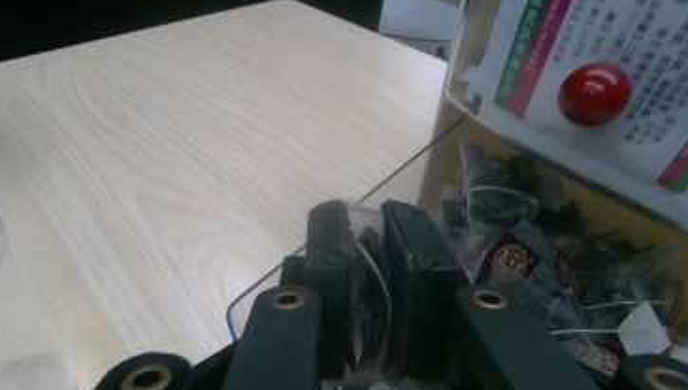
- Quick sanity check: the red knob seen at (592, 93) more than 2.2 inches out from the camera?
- Yes
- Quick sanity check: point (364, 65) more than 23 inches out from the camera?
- No
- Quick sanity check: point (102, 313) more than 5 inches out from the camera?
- Yes
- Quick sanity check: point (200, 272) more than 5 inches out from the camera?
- Yes
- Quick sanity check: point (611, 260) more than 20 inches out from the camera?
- No
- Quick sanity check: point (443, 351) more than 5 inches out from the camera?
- No
